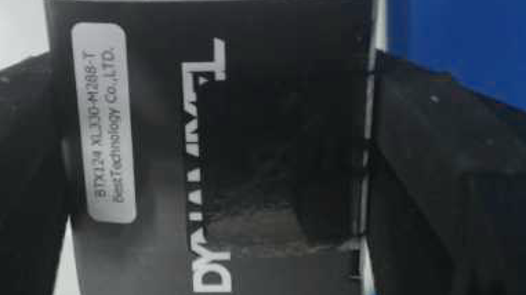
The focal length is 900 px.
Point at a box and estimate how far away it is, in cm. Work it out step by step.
Position in the image: (211, 17)
Edge pixels: (60, 112), (370, 103)
Size in pixels = sqrt((370 - 60)**2 + (112 - 103)**2) = 310 px
Real size ~ 4.5 cm
Depth = focal length * real size / size in pixels = 900 * 4.5 / 310 = 13.1 cm
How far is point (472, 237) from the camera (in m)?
0.091
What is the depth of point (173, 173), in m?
0.134
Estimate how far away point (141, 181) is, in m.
0.135
